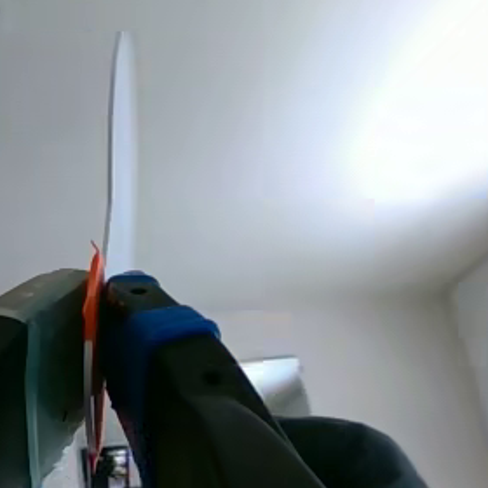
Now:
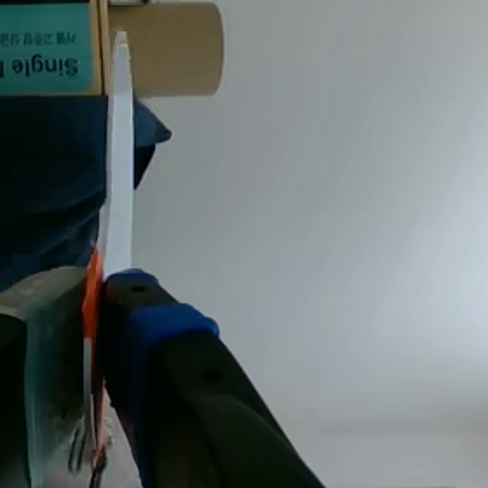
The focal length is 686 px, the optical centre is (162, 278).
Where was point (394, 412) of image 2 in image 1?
[238, 290]
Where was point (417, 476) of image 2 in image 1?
[260, 348]
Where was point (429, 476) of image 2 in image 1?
[270, 347]
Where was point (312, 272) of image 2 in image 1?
[156, 158]
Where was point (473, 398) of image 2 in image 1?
[307, 273]
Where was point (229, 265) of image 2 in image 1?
[73, 153]
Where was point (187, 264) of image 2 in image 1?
[30, 153]
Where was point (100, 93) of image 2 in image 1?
out of view
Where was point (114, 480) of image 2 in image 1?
out of view
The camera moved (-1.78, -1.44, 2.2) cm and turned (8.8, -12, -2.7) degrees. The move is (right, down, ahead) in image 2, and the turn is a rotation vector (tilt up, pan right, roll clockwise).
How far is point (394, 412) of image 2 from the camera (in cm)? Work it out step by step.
Same point in image 1: (238, 290)
Lens distortion: small
Corrected for the turn = (238, 290) rotated by (-8.8, 12, 2.7) degrees = (389, 407)
Parallax in x = 389 − 394 = -5 px, too small to triangulate
Estimated depth ≈ 221.7 cm
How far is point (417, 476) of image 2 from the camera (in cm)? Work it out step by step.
Same point in image 1: (260, 348)
Lens distortion: small
Corrected for the turn = (260, 348) rotated by (-8.8, 12, 2.7) degrees = (413, 473)
Parallax in x = 413 − 417 = -4 px, too small to triangulate
Estimated depth ≈ 230.5 cm
